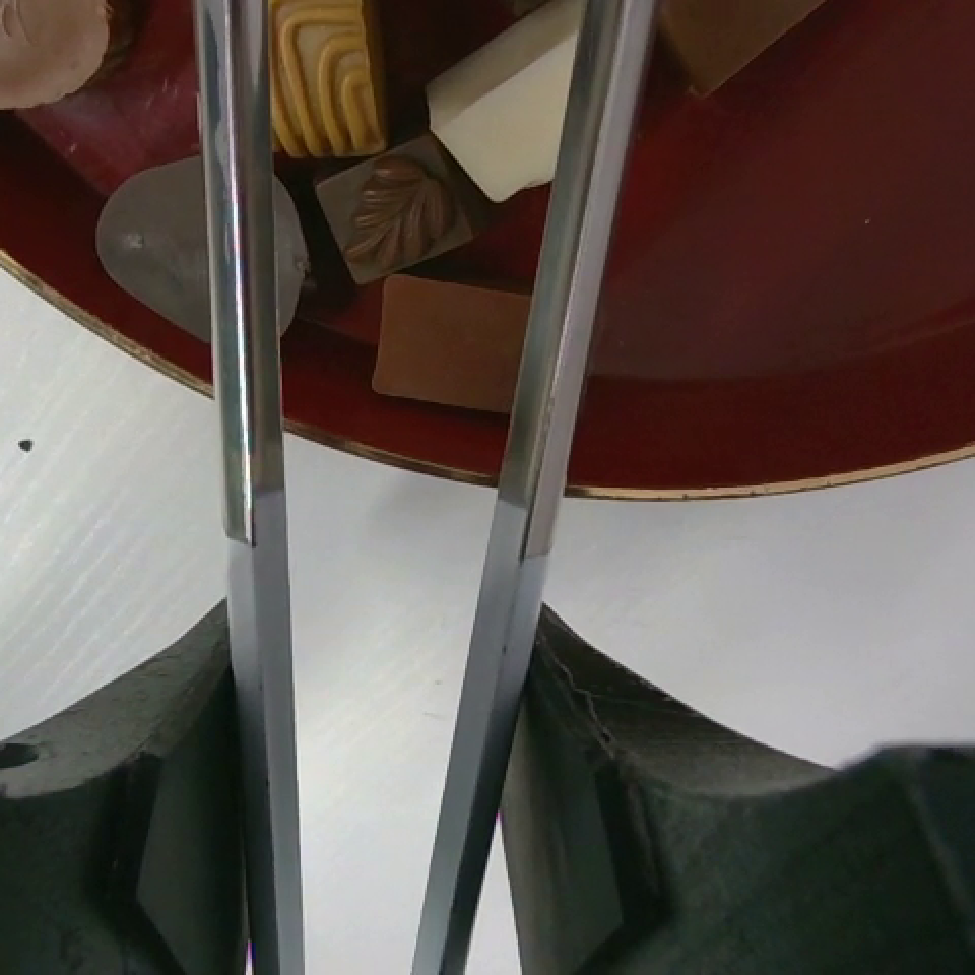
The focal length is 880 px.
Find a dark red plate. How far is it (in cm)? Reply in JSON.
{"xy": [935, 232], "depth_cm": 14.7}
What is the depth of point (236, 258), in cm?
8.9
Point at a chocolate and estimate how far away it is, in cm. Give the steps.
Position in the image: (403, 204)
Endpoints: (381, 155), (428, 259)
Size in the image = √((428 - 381)² + (259 - 155)²) = 114 px
Real size ≈ 1.7 cm
Distance = focal length · real size / size in the image = 880 · 1.7 / 114 = 13.1 cm
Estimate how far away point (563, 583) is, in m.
0.191
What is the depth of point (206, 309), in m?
0.145
